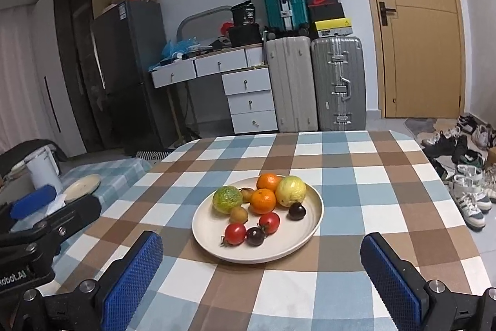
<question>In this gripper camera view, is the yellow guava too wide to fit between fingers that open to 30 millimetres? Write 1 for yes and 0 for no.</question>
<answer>1</answer>
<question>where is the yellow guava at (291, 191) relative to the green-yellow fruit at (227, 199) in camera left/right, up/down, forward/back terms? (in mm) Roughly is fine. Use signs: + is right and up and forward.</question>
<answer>[+103, +14, -9]</answer>
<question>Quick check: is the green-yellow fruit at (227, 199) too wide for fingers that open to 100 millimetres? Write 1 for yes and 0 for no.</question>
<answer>0</answer>
